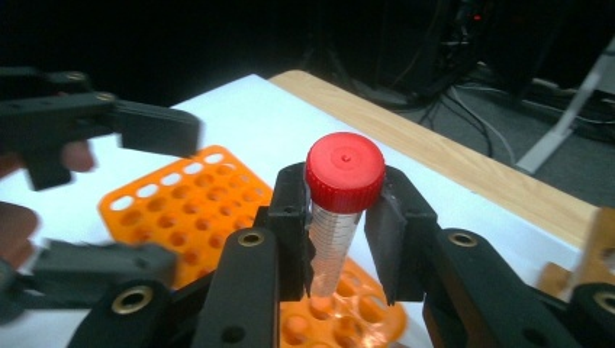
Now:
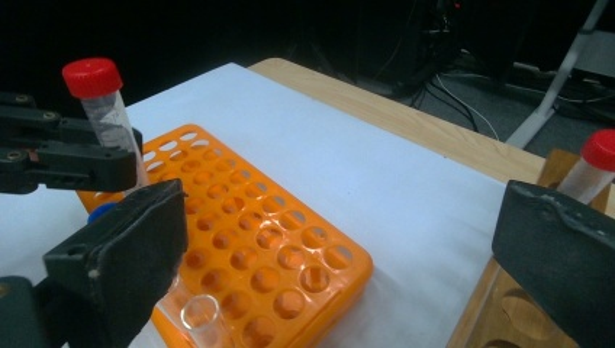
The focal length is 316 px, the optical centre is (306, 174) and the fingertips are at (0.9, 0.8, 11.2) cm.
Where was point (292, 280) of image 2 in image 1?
[324, 332]
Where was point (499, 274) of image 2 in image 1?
out of view
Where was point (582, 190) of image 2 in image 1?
out of view
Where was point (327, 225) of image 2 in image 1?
[360, 271]
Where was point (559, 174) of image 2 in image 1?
[611, 239]
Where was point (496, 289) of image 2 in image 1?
out of view
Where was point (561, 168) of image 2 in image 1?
[612, 232]
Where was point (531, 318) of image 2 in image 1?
out of view
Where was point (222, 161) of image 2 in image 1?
[249, 190]
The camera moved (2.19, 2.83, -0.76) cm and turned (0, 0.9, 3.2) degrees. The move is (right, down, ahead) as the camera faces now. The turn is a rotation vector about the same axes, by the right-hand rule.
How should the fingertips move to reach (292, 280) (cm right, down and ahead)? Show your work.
Same point in image 1: (324, 332)
Lens distortion: small
With the camera's turn undone = (324, 332) rotated by (0, -0.9, -3.2) degrees = (328, 331)
Shift in y = 331 - 280 = 51 px
Pixels from centre = 331 - 174 = 157 px
Depth = (focal length × move down - pixels from centre × move ahead) / shift = (316 × 2.83 - 157 × (-0.76)) / 51 = (894.28 - (-119.32)) / 51 = 1013.6 / 51 = 19.9 cm
Right of the camera = (x - centre x) × depth / focal length = (292 - 306) × 19.9 / 316 = -0.9 cm
Down from the camera = (y - centre y) × depth / focal length = (280 - 174) × 19.9 / 316 = 6.7 cm
Offset = (right, down, depth) - fingertips = (-0.9, 6.7, 19.9) - (0.9, 0.8, 11.2) = (-1.8, 5.9, 8.7) cm
Between the fingers? no
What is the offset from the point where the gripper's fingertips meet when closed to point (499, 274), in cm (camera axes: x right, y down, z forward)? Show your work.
Same point in image 1: out of view, so can't triangulate
Depth by eye ≈ 15.3 cm
Right of the camera ≈ 9.5 cm
Down from the camera ≈ 4.9 cm
Offset = (right, down, depth) - fingertips = (9.5, 4.9, 15.3) - (0.9, 0.8, 11.2) = (8.6, 4.1, 4.1) cm
Between the fingers? no
